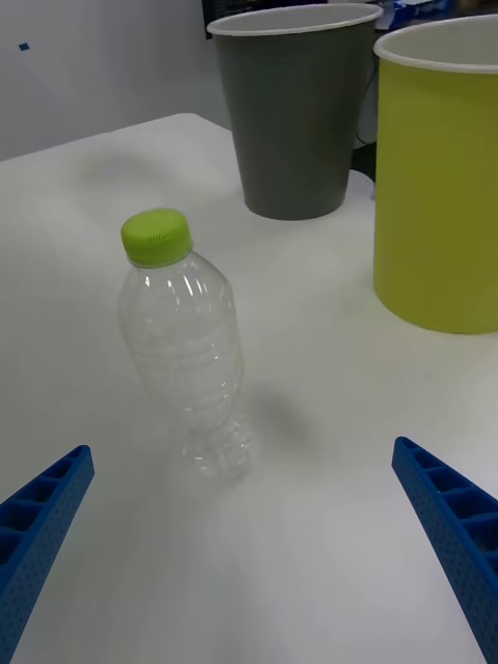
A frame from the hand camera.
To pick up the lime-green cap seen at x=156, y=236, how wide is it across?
0.03 meters
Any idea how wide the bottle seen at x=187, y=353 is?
0.06 meters
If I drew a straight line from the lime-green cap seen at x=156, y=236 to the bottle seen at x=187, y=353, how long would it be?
0.06 meters
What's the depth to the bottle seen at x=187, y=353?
0.21 meters
